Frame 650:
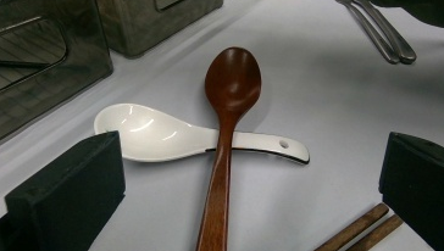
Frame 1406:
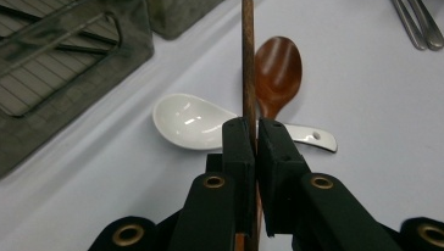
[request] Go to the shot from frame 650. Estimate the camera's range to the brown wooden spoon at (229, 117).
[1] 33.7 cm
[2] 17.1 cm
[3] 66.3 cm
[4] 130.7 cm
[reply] 2
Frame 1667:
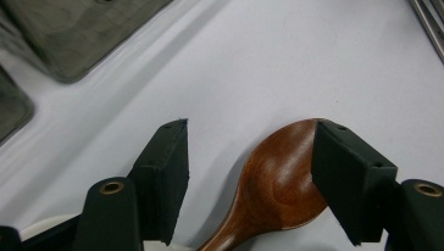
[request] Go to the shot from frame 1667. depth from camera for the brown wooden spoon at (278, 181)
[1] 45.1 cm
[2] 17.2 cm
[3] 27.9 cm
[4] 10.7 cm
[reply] 4
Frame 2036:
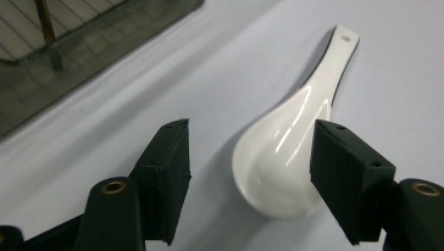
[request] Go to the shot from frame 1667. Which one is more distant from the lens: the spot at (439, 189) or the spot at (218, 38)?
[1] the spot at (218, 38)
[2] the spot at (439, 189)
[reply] 1
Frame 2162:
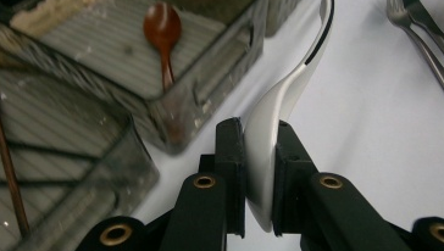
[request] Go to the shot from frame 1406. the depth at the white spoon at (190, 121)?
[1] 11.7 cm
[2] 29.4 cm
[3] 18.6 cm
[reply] 3
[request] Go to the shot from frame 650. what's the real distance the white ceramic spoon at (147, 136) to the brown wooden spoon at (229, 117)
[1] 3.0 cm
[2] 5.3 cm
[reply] 2
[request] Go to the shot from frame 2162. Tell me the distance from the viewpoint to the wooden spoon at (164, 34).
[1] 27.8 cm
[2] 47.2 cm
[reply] 1
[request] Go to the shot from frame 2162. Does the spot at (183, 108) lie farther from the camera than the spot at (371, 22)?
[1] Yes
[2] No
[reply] 2
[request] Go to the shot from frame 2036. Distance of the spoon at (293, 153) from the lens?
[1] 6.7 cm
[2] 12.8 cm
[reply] 2
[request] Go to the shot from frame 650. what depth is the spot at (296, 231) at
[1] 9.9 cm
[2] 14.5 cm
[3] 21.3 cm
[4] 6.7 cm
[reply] 2
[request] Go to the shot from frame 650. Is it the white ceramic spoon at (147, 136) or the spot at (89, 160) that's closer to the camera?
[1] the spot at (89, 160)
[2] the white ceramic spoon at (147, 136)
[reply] 1
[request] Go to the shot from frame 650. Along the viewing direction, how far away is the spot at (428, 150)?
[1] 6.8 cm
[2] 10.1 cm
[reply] 1
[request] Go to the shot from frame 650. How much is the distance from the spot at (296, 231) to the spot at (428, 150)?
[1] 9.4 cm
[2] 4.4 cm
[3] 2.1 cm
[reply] 1
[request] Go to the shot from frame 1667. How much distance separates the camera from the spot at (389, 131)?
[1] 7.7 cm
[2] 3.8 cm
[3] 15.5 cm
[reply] 3
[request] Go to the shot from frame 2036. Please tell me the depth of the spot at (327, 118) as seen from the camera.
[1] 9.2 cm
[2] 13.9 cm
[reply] 2
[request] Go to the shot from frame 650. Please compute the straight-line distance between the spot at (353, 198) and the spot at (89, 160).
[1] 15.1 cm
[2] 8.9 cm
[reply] 1
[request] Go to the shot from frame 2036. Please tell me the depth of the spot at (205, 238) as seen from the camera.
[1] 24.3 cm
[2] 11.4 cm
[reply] 2
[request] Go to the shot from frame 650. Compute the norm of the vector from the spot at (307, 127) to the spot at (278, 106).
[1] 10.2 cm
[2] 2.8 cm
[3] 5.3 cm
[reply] 2
